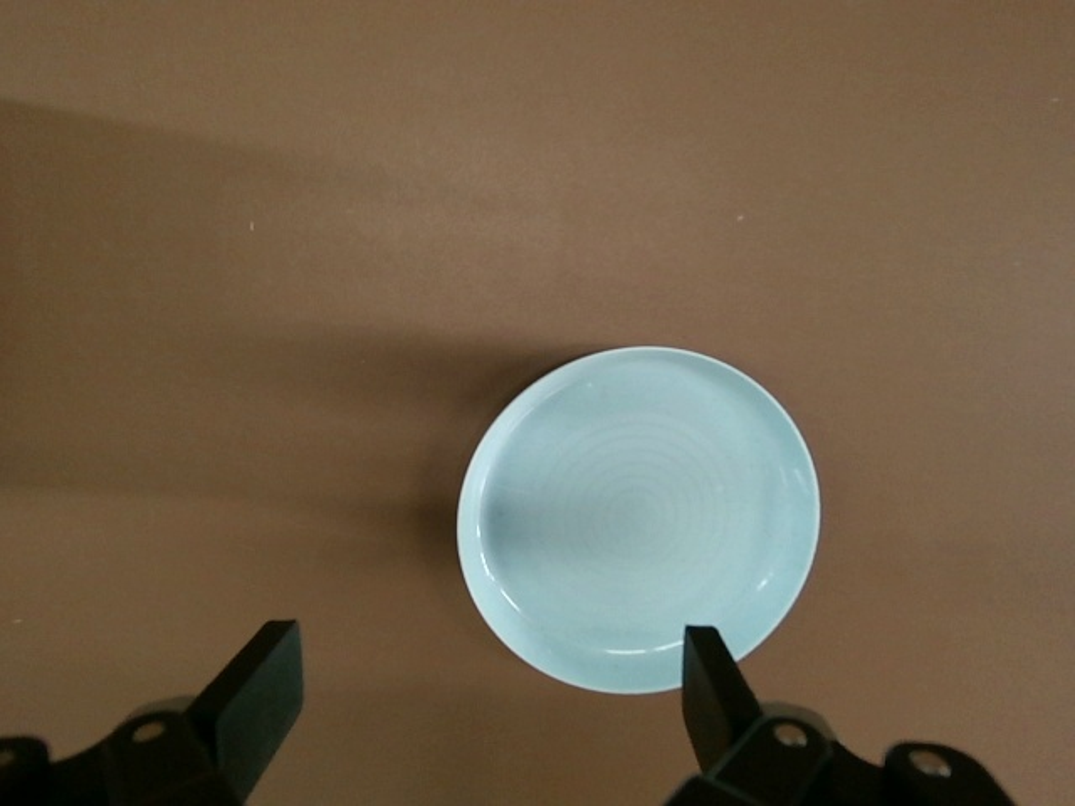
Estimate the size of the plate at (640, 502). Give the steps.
Real span ≈ 18.3 cm
Edge pixels: (457, 520), (818, 520)
Span in the image = 818 - 457 = 361 px
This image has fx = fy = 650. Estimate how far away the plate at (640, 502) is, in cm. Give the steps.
Distance = focal length × real span / span in the image = 650 × 18.3 / 361 = 33.0 cm
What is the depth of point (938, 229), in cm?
32.5
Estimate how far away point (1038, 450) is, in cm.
35.0
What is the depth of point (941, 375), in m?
0.339
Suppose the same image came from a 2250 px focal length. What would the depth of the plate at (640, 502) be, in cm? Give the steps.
Distance = focal length × real span / span in the image = 2250 × 18.3 / 361 = 114.1 cm
